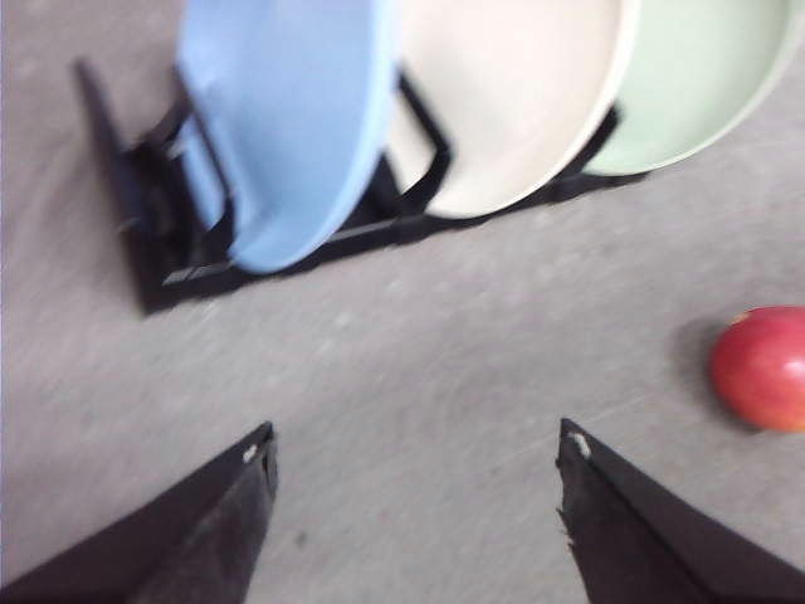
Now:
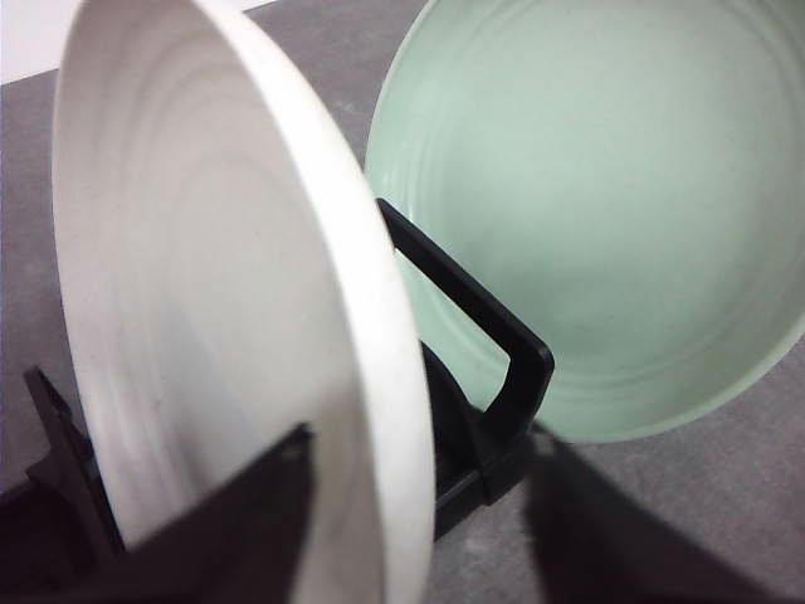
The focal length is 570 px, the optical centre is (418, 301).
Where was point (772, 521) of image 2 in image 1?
[684, 251]
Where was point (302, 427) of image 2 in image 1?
on the gripper
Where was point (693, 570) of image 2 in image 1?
on the gripper
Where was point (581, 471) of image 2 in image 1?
on the gripper
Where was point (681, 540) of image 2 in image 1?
on the gripper
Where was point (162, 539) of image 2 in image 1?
on the gripper
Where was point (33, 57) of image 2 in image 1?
out of view
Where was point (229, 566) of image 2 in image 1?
on the gripper
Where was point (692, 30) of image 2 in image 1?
out of view
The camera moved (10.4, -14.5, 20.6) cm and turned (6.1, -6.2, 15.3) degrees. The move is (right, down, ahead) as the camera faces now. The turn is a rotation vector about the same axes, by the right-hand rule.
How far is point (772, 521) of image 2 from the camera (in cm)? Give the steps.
Same point in image 1: (684, 251)
Lens distortion: small
With the camera's turn undone = (684, 251) rotated by (-6.1, 6.2, -15.3) degrees = (743, 230)
Parallax in y = 230 − 521 = -291 px
Pixels from centre = 230 − 301 = -71 px
Depth = (focal length × move down − pixels from centre × move ahead) / parallax = (570 × (-14.5) − (-71) × 20.6) / (-291) = (-8265 − (-1462.6)) / (-291) = -6802.4 / (-291) = 23.4 cm
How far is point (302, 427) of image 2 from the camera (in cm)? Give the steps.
Same point in image 1: it moves with the camera, so can't triangulate
Depth ≈ 12.3 cm
